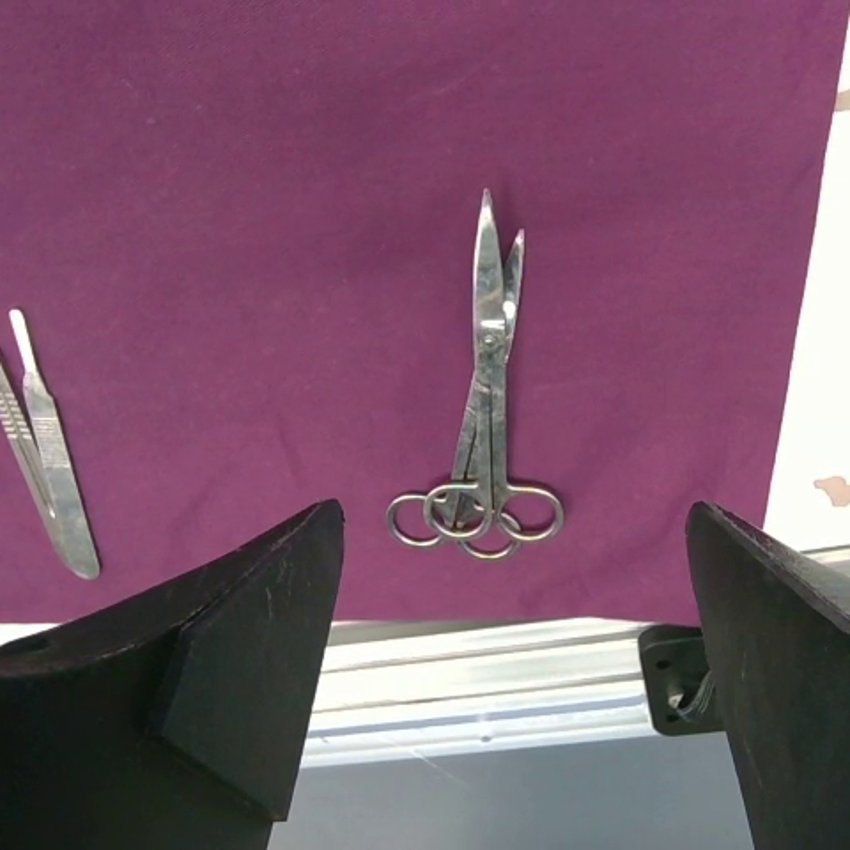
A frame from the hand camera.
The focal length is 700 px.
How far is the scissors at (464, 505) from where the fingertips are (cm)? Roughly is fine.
approx. 12 cm

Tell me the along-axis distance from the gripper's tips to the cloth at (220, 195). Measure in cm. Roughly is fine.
approx. 11 cm

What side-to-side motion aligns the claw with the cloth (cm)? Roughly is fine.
left by 9 cm

